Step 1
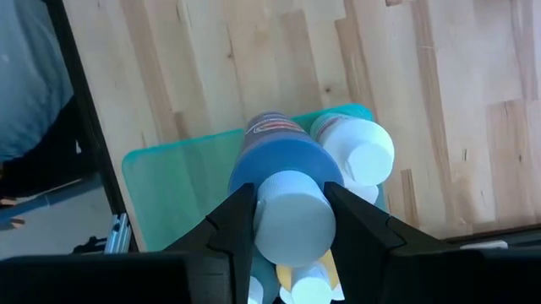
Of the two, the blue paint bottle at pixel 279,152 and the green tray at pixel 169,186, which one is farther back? the green tray
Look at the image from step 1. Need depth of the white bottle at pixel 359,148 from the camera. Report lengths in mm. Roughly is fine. 162 millimeters
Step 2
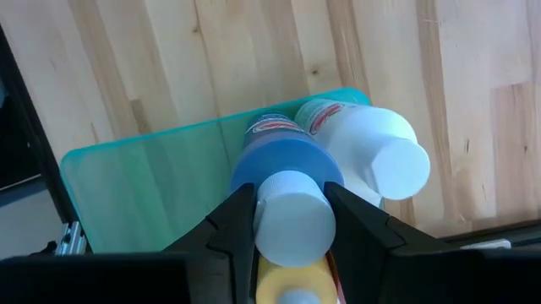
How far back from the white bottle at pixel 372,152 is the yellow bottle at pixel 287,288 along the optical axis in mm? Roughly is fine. 37 millimeters
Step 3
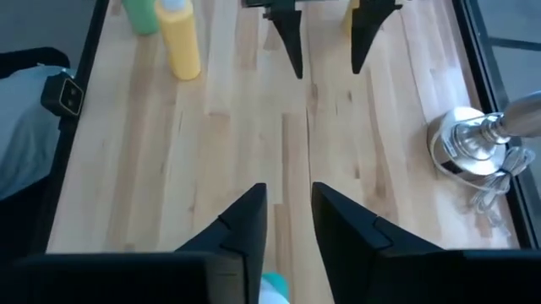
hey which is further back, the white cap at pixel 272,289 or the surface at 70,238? the surface at 70,238
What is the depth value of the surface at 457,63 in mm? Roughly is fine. 568 millimeters
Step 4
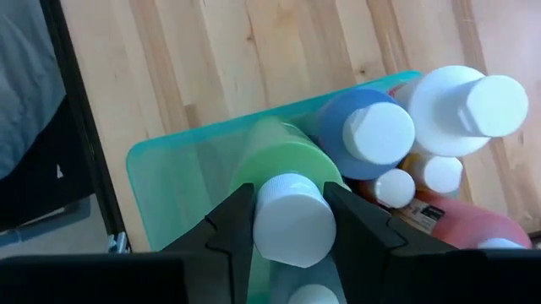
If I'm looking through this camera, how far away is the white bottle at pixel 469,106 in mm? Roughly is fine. 119 millimeters
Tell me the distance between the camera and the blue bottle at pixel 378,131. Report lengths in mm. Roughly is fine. 119 millimeters
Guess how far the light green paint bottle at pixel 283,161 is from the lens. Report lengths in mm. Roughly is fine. 110 millimeters
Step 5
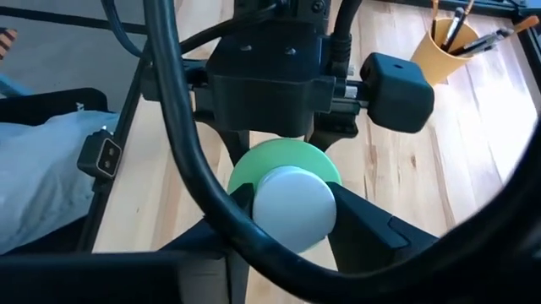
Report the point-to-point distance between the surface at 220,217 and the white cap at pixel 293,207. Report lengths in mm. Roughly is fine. 31 millimeters
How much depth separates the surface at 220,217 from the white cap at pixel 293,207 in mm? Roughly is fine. 24 millimeters
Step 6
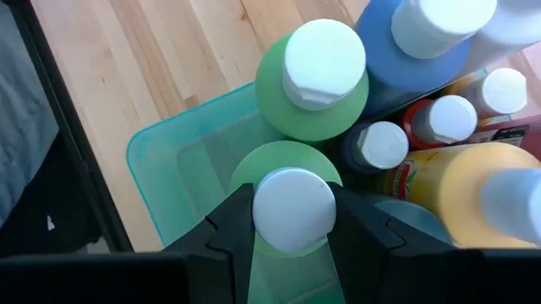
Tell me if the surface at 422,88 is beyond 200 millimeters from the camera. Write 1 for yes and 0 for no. 0
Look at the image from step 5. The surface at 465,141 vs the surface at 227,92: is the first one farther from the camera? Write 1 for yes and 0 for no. 1
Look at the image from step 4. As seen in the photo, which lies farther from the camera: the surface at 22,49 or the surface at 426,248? the surface at 22,49
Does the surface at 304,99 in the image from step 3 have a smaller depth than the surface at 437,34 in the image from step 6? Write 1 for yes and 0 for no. 0
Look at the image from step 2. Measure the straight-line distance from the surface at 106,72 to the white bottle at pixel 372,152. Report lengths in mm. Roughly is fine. 265 millimeters
